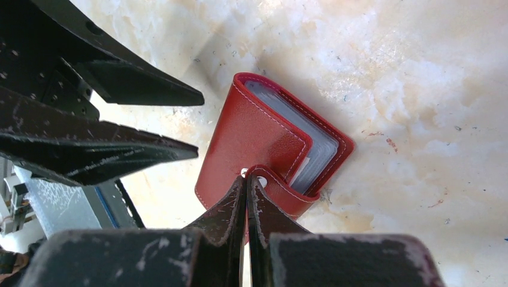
Operator: how far forward must the claw go to be level with the card holder seen at (262, 146)
Use centimeters.
Robot: Roughly 1.6 centimetres.
Operator: Hey, is the hand aimed at the card holder seen at (262, 146) to within about 3 centimetres?
Robot: Yes.
